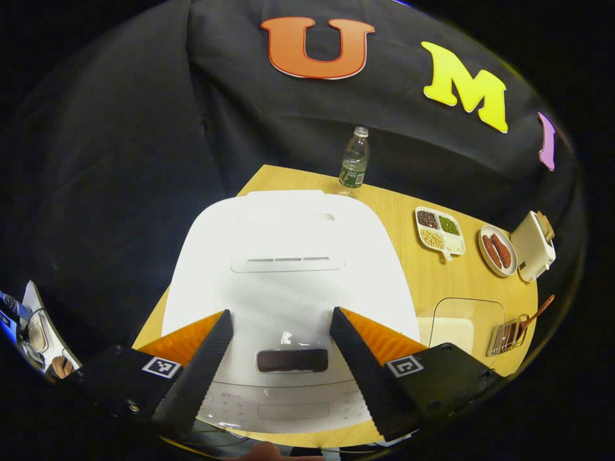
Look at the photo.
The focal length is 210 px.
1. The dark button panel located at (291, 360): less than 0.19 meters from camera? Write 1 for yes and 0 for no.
1
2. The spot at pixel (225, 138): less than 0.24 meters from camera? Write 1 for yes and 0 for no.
0
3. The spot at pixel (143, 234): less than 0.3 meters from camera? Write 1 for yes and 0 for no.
0
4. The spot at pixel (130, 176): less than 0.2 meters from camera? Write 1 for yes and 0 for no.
0
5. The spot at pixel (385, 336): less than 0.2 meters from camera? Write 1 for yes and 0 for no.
1
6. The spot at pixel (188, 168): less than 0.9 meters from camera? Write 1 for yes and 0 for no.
1
